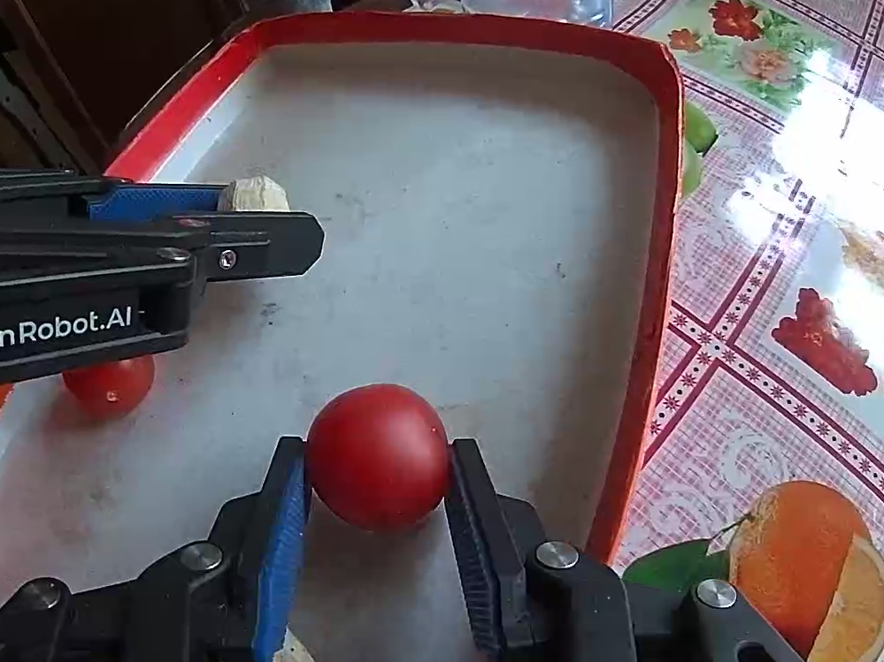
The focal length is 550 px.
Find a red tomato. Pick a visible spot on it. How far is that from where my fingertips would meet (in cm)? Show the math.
Where the fingertips would meet: pixel (378, 462), depth ≈ 12.9 cm
Red tomato: pixel (376, 448), depth ≈ 10.6 cm
Forward = object depth - fingertip depth = 10.6 - 12.9 = -2.3 cm
Right of the fingertips ≈ -0.1 cm
Down from the fingertips ≈ -0.9 cm
Straight-line distance = √(forward² + right² + down²) = √((-2.3)² + (-0.1)² + (-0.9)²) = 2.5 cm
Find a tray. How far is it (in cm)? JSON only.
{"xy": [484, 169], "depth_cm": 19.4}
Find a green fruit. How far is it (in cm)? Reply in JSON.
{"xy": [701, 133], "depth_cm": 18.7}
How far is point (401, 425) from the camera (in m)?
0.108
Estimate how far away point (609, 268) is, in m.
0.159
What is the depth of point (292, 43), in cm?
25.5
